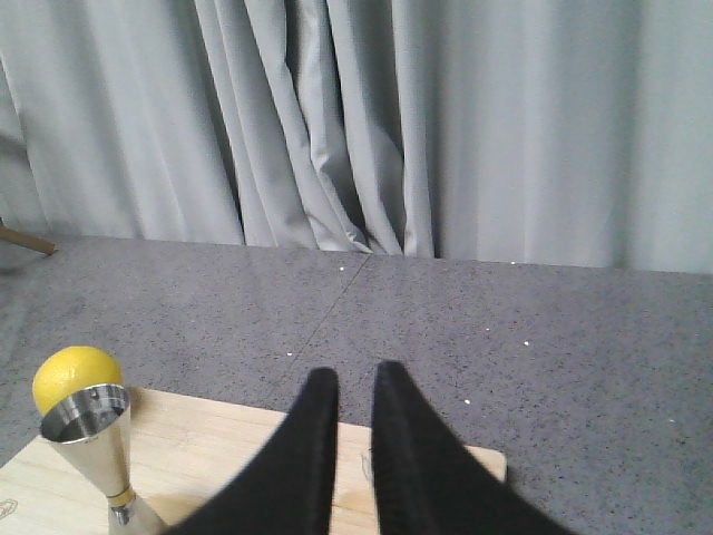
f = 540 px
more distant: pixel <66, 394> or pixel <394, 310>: pixel <394, 310>
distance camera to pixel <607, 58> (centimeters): 55
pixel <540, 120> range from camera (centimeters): 59
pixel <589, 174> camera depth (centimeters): 60
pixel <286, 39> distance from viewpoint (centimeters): 63
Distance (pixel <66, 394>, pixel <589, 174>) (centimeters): 55
